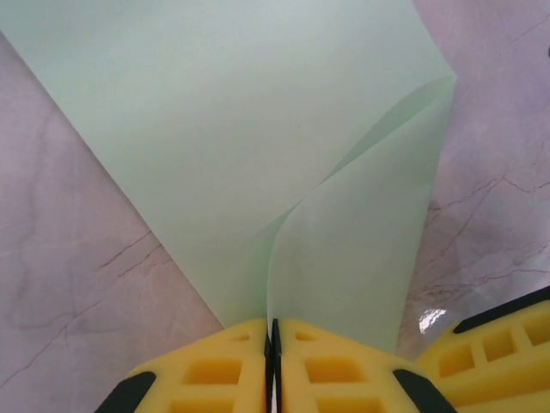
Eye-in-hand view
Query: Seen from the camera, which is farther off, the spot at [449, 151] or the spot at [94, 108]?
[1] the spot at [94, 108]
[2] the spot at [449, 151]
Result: 2
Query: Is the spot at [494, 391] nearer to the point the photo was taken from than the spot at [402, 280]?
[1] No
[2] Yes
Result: 2
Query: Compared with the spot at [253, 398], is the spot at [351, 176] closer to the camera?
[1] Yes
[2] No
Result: 2
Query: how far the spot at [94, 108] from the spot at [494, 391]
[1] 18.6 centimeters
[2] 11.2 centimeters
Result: 2
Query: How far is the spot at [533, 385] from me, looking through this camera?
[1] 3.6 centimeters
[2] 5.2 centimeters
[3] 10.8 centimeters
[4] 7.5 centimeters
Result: 4
